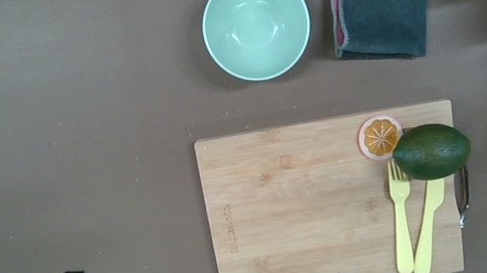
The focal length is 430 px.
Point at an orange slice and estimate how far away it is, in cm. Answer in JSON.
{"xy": [378, 134], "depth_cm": 53.4}
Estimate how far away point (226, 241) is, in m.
0.56
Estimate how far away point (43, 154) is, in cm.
54.7
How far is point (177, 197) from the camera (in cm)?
56.1
